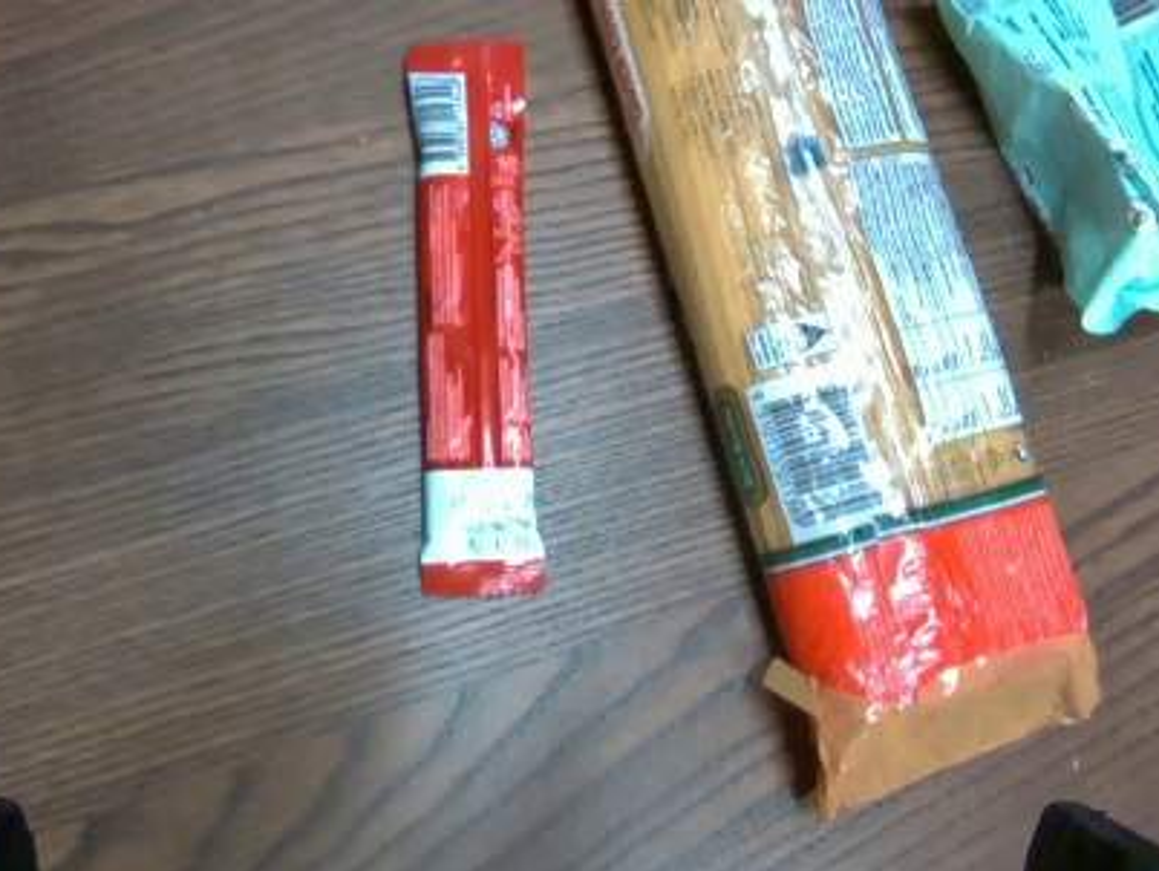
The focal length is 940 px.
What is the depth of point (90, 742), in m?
0.24
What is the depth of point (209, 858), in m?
0.24
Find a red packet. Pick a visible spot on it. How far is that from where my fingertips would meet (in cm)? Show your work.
Where the fingertips would meet: at (507, 853), depth ≈ 9.5 cm
Red packet: at (485, 552), depth ≈ 25.0 cm
Forward = object depth - fingertip depth = 25.0 - 9.5 = 15.5 cm
Right of the fingertips ≈ -0.7 cm
Down from the fingertips ≈ -2.6 cm
Distance = sqrt(forward^2 + right^2 + down^2) = sqrt(15.5^2 + (-0.7)^2 + (-2.6)^2) = 15.7 cm
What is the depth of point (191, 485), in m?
0.25
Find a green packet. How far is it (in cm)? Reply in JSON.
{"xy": [1125, 154], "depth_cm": 26.5}
